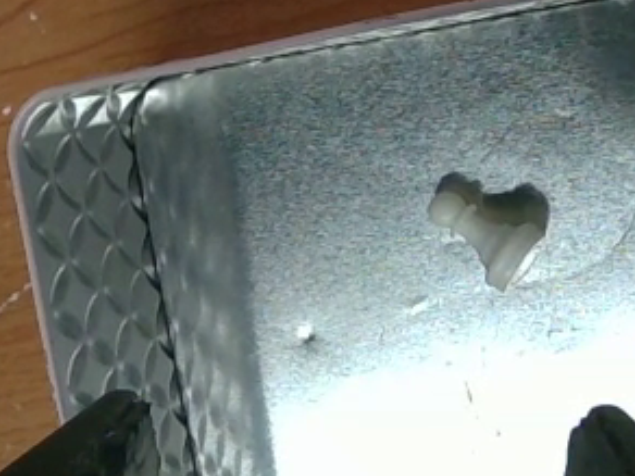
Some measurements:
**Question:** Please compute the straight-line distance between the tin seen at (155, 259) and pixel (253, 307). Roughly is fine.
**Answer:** 1 inch or so.

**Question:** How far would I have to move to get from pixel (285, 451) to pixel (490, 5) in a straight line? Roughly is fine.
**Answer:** Looks like 5 inches.

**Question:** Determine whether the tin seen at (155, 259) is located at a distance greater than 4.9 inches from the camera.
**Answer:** Yes.

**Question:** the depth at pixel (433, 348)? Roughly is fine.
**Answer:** About 8 inches.

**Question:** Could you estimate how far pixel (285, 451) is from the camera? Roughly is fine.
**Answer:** Pixel (285, 451) sits about 8 inches away.

